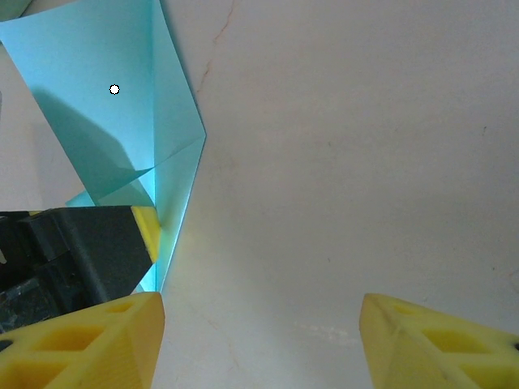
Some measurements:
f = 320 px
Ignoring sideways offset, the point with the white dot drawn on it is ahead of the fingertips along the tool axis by 15 cm.
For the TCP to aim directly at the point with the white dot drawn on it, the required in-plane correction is 10 cm to the left and 4 cm up.
